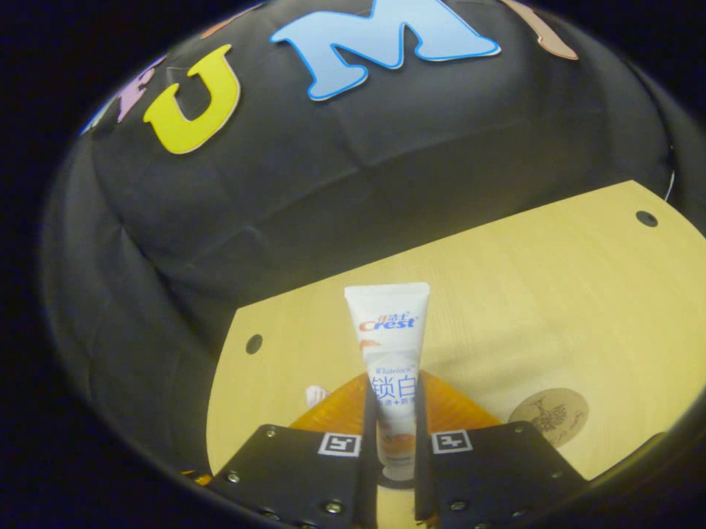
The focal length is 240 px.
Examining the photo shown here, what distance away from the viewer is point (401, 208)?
1.712 feet

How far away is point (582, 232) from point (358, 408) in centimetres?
47.8

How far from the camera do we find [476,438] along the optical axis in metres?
0.06

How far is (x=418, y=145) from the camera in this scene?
41.0 centimetres

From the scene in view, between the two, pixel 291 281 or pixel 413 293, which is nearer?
pixel 413 293

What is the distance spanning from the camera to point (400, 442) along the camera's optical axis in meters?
0.11

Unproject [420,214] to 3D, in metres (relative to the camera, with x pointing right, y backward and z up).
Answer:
(0.149, -0.525, 0.131)

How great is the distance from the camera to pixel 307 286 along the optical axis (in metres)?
0.67

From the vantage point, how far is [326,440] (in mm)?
65

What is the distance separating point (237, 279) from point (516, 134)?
92.2cm

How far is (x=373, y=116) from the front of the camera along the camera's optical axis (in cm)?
38.3

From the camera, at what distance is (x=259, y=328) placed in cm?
65.8

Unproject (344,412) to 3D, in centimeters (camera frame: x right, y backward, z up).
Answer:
(-0.6, -9.3, -7.7)

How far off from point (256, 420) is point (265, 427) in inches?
18.96

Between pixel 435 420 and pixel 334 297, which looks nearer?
pixel 435 420

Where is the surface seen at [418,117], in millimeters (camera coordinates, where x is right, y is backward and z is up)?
(109, -367, 318)

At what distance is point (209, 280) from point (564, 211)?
110.5 centimetres

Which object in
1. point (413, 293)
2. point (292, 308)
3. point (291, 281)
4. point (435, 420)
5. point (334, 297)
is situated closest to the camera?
point (435, 420)

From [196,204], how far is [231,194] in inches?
5.70

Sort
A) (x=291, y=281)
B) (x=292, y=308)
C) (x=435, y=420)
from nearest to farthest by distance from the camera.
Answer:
1. (x=435, y=420)
2. (x=292, y=308)
3. (x=291, y=281)

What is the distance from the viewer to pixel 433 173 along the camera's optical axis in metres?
0.45

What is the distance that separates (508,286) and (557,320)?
103 mm
